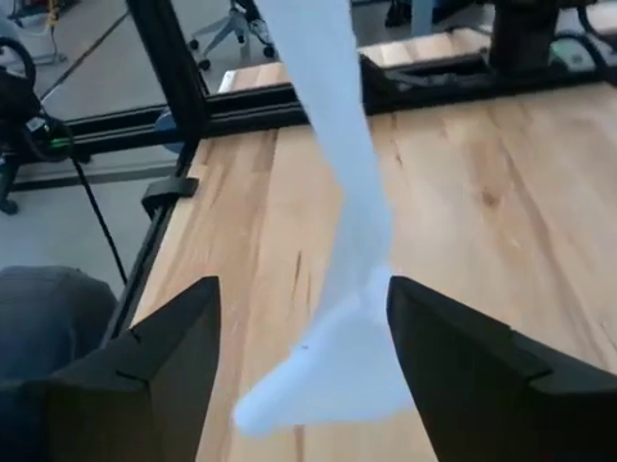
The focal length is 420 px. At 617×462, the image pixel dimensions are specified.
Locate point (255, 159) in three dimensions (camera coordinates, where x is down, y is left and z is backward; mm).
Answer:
(-76, 58, -442)

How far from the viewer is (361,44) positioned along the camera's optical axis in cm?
217.5

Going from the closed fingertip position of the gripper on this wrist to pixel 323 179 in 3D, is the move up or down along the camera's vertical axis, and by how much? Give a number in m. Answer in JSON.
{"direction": "up", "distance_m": 0.067}

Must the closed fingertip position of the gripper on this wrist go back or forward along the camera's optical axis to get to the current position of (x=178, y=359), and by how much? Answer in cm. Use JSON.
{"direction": "back", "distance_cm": 4.4}

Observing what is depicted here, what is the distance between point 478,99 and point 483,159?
0.101 metres

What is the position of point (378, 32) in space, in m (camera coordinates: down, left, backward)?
(-1.051, -0.366, -2.229)

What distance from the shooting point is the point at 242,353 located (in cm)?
28.1

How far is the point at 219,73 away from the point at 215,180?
1966mm

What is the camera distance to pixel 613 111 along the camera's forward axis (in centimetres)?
40.4

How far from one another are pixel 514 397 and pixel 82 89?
9.398 ft

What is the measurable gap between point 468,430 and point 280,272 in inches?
10.09

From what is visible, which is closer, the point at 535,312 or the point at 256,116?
the point at 535,312

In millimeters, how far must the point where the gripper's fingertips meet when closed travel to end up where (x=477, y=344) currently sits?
47

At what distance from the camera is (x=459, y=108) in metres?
0.447

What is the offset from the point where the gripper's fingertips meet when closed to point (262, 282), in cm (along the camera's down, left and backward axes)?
(2.3, 3.6, -21.2)

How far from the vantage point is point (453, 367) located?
0.080 metres

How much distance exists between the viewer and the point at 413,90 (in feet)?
1.472

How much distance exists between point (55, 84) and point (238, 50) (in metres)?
1.240

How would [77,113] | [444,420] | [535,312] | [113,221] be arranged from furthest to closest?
[77,113] → [113,221] → [535,312] → [444,420]

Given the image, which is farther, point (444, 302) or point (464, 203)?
point (464, 203)

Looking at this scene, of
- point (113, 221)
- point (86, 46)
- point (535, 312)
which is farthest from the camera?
point (86, 46)

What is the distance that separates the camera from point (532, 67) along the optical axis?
438 millimetres

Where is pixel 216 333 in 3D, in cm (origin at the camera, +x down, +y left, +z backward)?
(2.3, 2.1, -9.2)

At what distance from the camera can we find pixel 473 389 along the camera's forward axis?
7.3 cm

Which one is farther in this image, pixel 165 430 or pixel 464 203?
pixel 464 203

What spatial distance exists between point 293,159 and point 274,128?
0.070 metres

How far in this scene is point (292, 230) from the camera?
35.9cm
